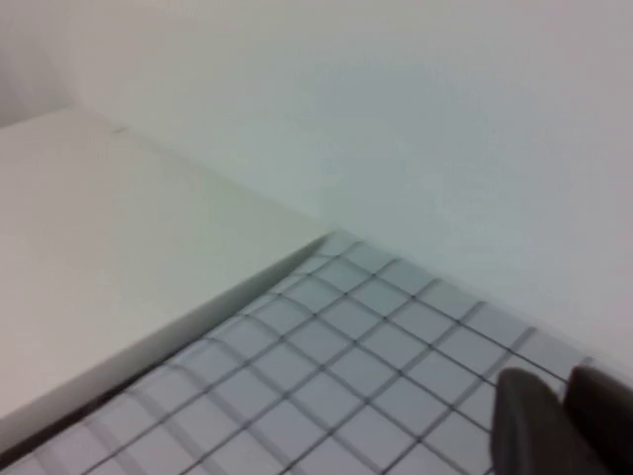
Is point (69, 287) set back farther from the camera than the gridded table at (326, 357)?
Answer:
yes
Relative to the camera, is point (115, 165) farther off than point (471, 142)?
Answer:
yes
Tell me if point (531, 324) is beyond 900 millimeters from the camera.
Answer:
no
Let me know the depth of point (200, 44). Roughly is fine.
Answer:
approx. 664 millimeters
